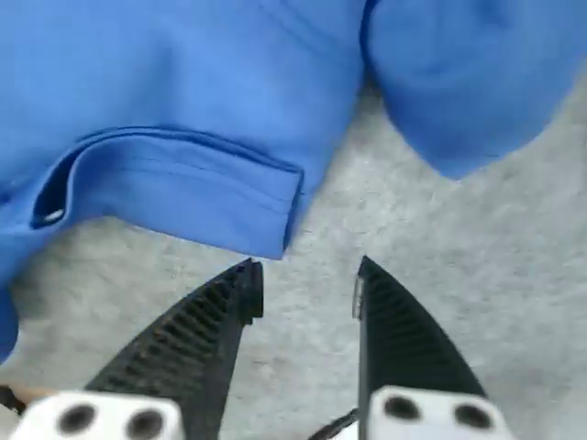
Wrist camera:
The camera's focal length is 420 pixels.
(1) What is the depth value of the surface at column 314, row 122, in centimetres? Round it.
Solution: Close to 16 centimetres.
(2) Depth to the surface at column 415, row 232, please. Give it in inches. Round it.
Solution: 7 inches, roughly.
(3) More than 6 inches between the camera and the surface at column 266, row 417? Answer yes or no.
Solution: yes
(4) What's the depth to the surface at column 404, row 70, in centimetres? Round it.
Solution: Approximately 13 centimetres.
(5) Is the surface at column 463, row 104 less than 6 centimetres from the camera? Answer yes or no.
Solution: no
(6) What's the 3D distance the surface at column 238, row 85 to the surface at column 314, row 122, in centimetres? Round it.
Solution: About 3 centimetres, straight-line.
